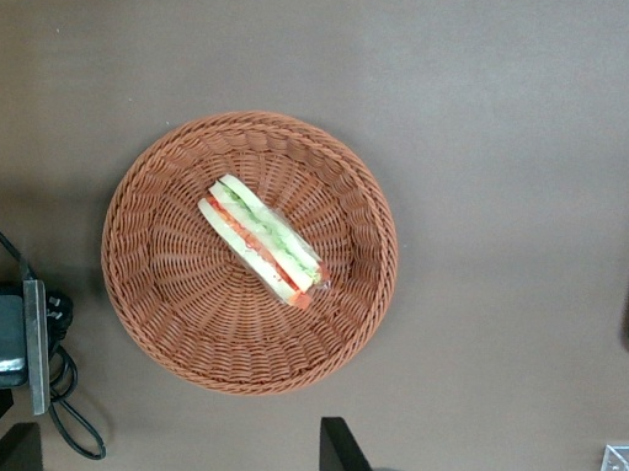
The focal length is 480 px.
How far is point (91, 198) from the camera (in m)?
0.516
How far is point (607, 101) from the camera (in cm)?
46.0
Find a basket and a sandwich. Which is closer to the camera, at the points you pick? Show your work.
Basket: at (368, 282), depth ~ 48.4 cm
Sandwich: at (261, 240), depth ~ 41.8 cm
Comparison: 41.8 < 48.4
Answer: sandwich
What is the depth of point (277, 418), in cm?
58.5
